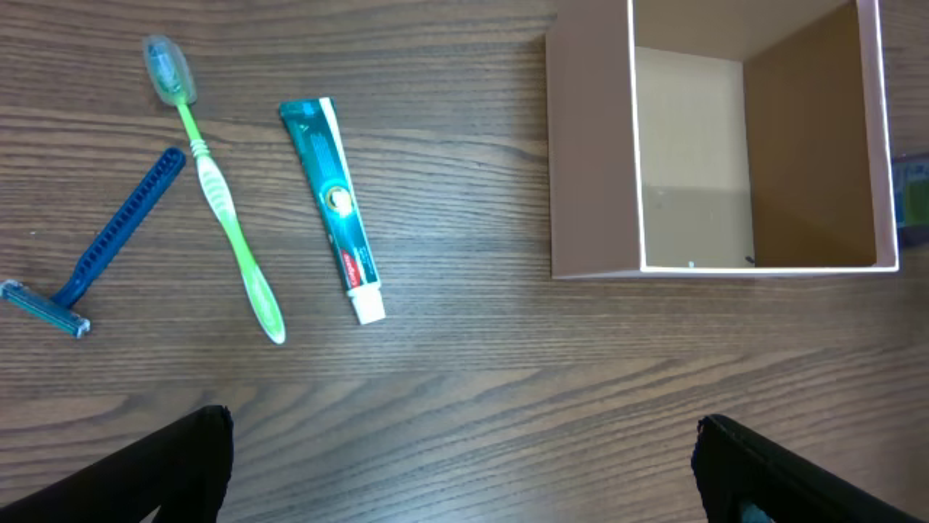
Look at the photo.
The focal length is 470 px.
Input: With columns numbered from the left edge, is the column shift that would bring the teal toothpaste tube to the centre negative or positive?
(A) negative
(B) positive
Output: (B)
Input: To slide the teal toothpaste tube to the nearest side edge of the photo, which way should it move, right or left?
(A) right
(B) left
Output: (B)
